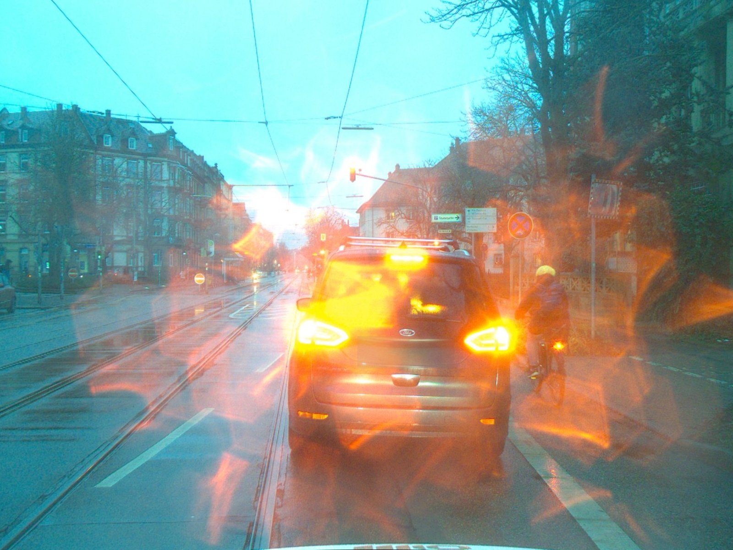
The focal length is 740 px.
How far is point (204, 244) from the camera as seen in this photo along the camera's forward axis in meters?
47.0

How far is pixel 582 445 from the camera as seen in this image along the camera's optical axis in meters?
8.85

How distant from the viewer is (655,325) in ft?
66.0

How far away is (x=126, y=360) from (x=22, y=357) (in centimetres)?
212

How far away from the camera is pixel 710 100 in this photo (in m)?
24.0

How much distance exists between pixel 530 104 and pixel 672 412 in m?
10.2

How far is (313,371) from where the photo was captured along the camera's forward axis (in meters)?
5.60

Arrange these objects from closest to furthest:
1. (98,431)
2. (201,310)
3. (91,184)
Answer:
(98,431) < (201,310) < (91,184)

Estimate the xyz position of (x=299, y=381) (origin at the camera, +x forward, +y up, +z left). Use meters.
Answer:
(5.55, -0.76, 0.50)

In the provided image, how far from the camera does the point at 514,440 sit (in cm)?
548

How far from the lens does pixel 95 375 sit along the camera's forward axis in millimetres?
11017

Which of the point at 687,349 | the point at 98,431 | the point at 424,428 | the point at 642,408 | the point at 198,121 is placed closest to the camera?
the point at 424,428

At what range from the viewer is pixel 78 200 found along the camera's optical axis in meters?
56.3

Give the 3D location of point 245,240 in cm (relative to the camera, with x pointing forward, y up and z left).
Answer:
(4759, 210, 779)

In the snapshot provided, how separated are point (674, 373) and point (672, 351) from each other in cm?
302

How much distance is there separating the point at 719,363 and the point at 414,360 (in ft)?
29.2

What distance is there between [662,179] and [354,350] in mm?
17505

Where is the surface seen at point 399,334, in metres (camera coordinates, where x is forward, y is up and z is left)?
(5.53, -0.42, -0.25)

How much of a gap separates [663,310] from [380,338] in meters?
13.7

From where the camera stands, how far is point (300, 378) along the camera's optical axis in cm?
553

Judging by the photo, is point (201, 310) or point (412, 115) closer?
point (412, 115)

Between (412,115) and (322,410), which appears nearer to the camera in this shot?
(322,410)

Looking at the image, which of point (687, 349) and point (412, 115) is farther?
point (412, 115)
